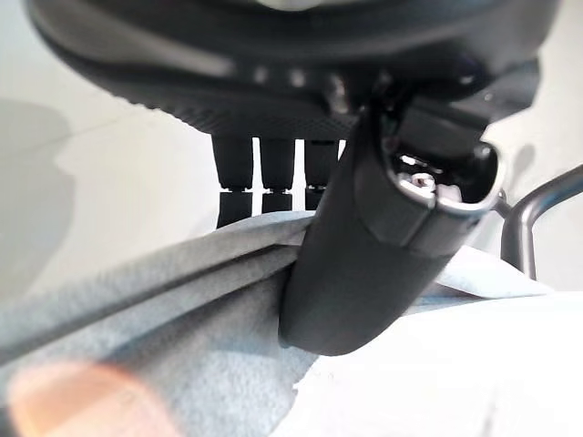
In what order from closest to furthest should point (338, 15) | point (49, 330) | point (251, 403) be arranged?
point (338, 15) → point (49, 330) → point (251, 403)

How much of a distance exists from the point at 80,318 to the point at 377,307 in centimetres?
7.7

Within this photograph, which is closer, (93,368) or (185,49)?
(185,49)

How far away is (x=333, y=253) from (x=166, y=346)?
0.06m

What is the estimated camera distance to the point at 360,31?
0.137 feet

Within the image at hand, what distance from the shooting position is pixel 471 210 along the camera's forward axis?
4.9 cm

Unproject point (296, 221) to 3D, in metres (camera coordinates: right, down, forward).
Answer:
(-0.003, -0.002, 0.090)

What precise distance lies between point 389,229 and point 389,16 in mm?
33

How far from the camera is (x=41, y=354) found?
68mm

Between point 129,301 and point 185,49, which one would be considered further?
point 129,301

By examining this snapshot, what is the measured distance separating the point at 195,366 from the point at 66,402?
0.03 m

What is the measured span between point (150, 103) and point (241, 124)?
0.89 inches

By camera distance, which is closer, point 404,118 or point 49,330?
point 404,118

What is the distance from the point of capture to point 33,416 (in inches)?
2.57

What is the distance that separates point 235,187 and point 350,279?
0.305ft

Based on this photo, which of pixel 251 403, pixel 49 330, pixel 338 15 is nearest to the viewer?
pixel 338 15

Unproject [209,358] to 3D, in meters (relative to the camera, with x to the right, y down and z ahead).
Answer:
(-0.031, 0.041, 0.089)

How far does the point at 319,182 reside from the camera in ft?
0.43

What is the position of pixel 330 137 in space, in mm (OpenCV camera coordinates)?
(8, -28, 84)

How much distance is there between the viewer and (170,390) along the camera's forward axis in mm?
83

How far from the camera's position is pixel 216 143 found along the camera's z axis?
0.391 feet

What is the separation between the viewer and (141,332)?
0.253 ft

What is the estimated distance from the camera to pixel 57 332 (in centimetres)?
7.1
